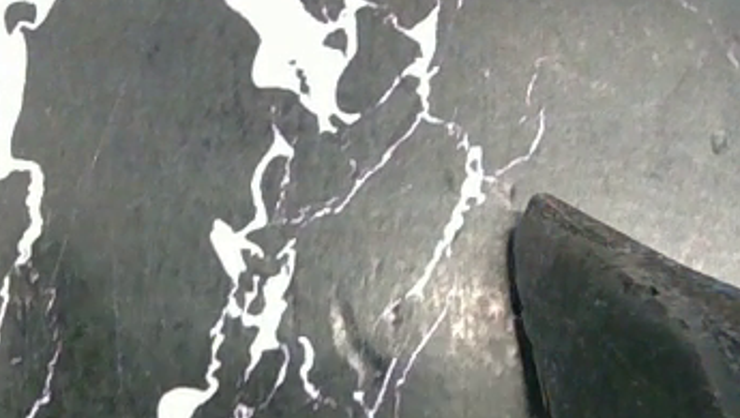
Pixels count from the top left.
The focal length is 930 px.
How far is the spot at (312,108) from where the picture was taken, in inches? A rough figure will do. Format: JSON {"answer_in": 6}
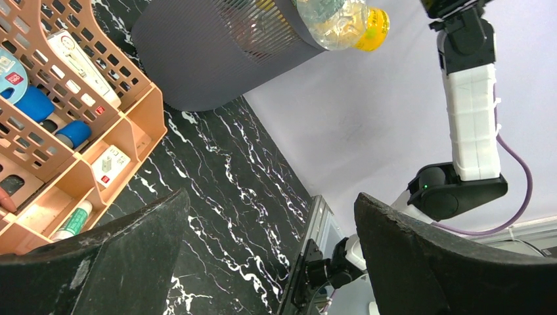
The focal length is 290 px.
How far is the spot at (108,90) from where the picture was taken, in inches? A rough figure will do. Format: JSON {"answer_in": 16}
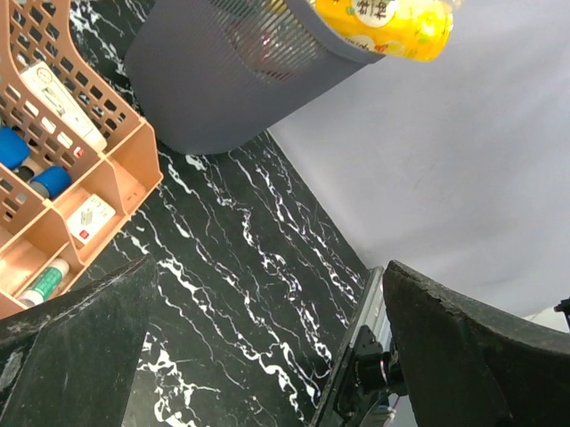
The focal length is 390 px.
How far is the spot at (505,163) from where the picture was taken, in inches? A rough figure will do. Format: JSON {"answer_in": 28}
